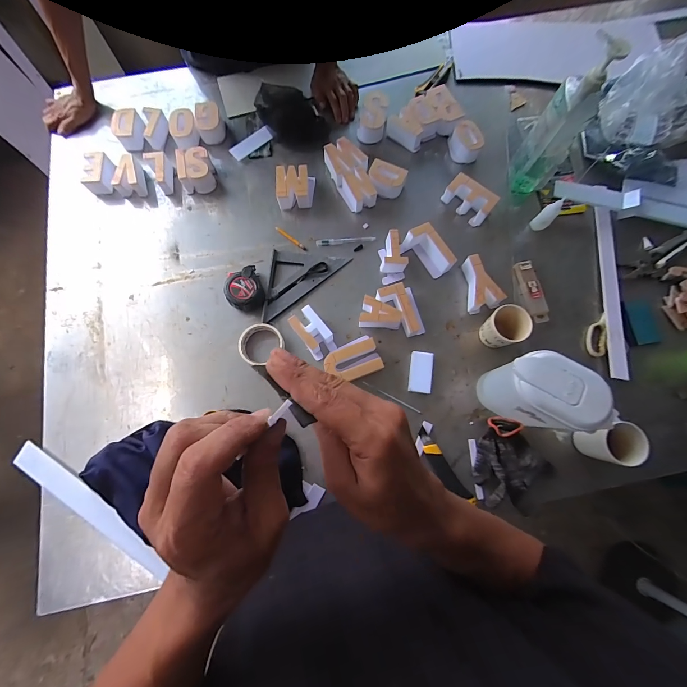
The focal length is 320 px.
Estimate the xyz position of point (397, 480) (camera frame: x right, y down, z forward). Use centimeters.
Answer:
(3.5, 8.8, 20.5)

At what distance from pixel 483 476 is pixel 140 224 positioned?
95.3 cm

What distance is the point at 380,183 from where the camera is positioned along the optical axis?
0.750 metres

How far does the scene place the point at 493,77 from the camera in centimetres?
89.0

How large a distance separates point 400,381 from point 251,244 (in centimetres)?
46.4

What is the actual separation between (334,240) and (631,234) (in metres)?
0.734

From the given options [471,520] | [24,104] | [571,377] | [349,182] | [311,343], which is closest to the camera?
[471,520]

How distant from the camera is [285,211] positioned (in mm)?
778

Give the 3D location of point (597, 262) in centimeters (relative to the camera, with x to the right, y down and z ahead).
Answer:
(59.9, -19.0, 75.1)

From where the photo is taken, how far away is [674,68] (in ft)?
2.632

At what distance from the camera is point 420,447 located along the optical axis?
0.623m

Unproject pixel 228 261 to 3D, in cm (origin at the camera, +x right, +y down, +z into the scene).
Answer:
(-26.7, -19.1, 73.8)

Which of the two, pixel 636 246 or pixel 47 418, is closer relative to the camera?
pixel 47 418

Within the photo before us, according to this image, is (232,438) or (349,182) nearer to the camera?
(232,438)

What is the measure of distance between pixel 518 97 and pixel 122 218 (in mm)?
1107

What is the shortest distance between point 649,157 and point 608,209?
132mm

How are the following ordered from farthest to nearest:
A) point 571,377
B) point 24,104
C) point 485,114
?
point 24,104 > point 485,114 > point 571,377

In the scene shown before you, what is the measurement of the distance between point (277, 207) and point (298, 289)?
226 millimetres

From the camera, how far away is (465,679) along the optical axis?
194mm

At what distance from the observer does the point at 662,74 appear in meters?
0.810

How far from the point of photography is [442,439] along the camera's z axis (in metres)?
0.635

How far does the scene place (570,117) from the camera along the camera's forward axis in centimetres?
63.5

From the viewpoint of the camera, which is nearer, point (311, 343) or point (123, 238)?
point (311, 343)
